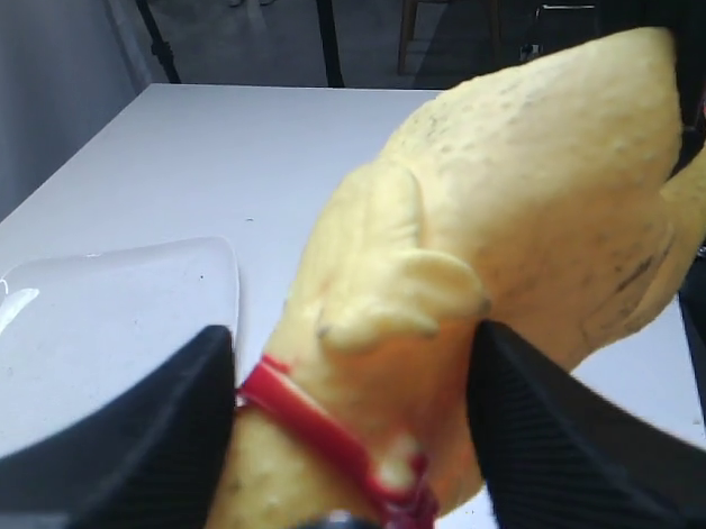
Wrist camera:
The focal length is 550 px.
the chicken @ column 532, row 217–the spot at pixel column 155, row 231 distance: 20.7 in
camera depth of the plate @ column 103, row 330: 18.9 in
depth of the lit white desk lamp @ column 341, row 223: No lit white desk lamp in view
